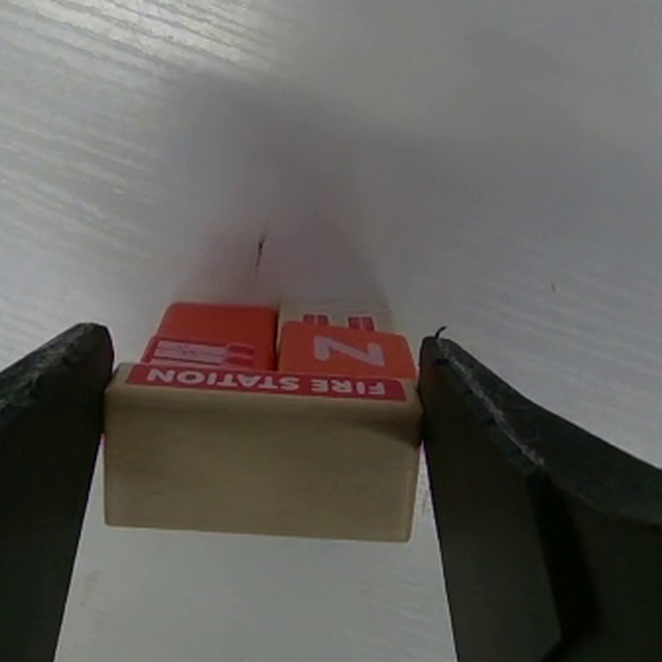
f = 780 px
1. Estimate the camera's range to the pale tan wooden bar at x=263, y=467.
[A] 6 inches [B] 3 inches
A
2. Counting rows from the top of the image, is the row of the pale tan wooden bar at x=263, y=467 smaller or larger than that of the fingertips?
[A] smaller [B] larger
B
